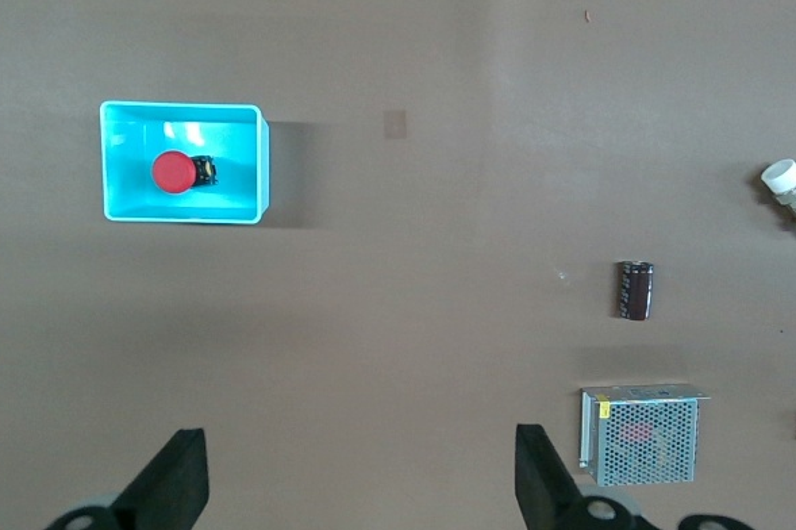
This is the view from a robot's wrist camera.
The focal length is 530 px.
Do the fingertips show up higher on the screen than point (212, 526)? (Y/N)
Y.
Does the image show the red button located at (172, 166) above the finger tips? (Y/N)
Y.
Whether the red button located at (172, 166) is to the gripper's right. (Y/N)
N
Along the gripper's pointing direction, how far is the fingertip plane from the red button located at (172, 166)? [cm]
Around 31.0 cm to go.
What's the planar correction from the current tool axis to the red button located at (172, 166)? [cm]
Move the gripper 19.1 cm to the left and 10.1 cm up.
